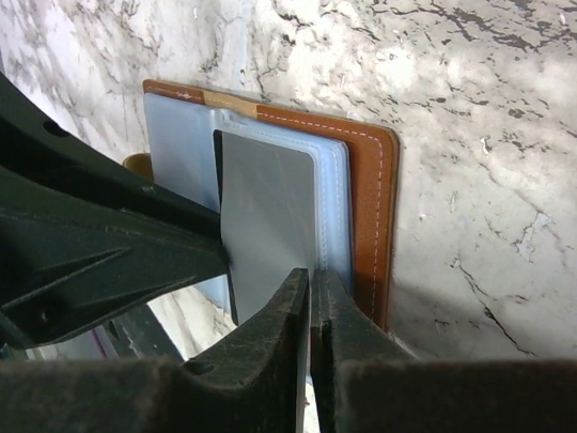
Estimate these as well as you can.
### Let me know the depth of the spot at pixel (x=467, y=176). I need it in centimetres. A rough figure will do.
11

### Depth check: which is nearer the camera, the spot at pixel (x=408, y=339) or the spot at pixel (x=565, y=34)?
spot at pixel (x=565, y=34)

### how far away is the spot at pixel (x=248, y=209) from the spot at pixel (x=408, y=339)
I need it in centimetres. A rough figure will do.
7

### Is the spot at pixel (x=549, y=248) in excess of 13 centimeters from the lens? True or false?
False

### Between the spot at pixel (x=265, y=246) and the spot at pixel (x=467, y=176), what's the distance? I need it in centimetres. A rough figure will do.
8

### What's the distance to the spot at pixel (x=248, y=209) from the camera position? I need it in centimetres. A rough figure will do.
17

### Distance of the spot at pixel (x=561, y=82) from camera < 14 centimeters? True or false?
True

